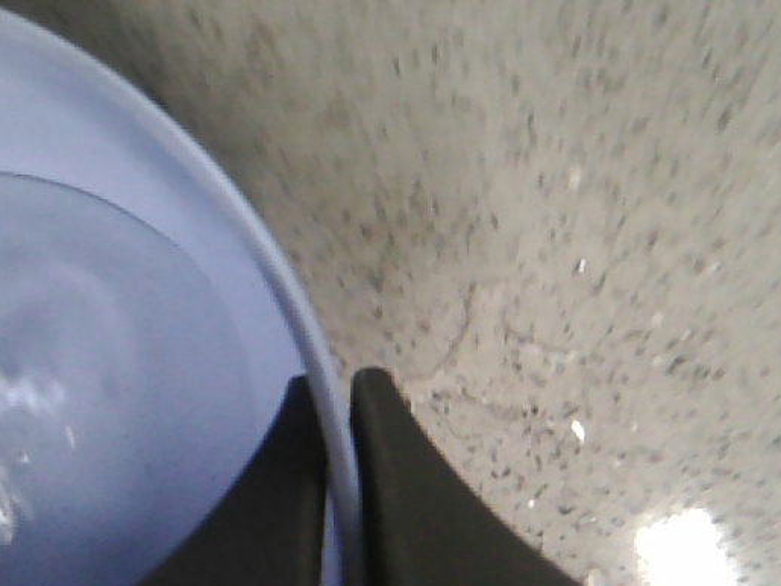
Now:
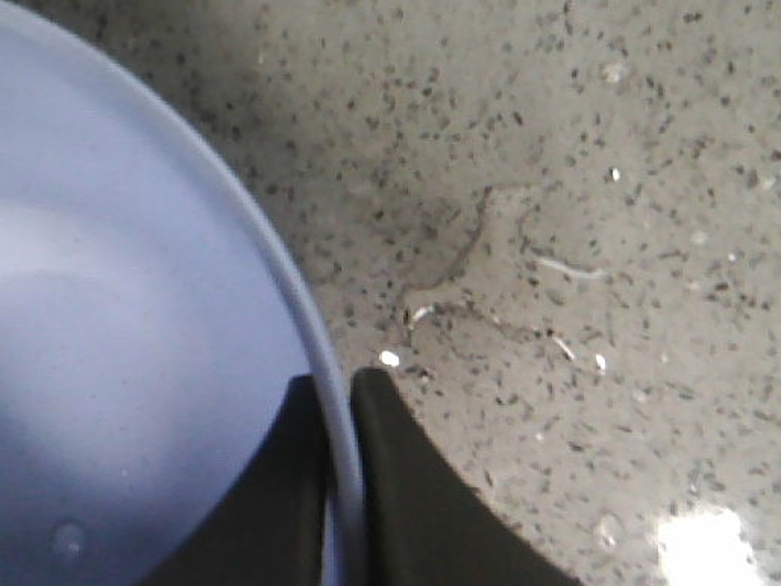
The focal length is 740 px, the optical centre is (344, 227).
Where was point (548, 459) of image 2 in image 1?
[540, 523]
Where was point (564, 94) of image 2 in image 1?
[533, 198]
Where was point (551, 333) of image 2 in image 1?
[536, 411]
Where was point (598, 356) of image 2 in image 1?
[577, 428]
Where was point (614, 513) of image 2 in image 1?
[600, 567]
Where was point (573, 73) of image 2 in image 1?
[540, 179]
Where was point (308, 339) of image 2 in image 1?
moved
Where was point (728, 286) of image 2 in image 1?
[685, 359]
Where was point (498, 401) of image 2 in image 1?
[493, 475]
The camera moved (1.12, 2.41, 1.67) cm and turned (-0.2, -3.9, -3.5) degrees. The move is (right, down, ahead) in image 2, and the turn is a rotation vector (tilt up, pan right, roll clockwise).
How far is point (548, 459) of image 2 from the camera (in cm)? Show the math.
Same point in image 1: (540, 523)
Lens distortion: small
Without the rotation = (540, 523) rotated by (0.2, 3.9, 3.5) degrees = (576, 539)
Parallax in y = 539 − 459 = 80 px
Pixels from centre = 539 − 227 = 312 px
Depth = (focal length × move down − pixels from centre × move ahead) / parallax = (740 × 2.41 − 312 × 1.67) / 80 = (1783.4 − 521.04) / 80 = 1262.36 / 80 = 15.8 cm
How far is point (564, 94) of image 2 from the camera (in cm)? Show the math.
Same point in image 1: (533, 198)
Lens distortion: small
Without the rotation = (533, 198) rotated by (0.2, 3.9, 3.5) degrees = (589, 208)
Parallax in y = 208 − 94 = 114 px
Pixels from centre = 208 − 227 = -19 px
Depth = (focal length × move down − pixels from centre × move ahead) / parallax = (740 × 2.41 − (-19) × 1.67) / 114 = (1783.4 − (-31.73)) / 114 = 1815.13 / 114 = 15.9 cm
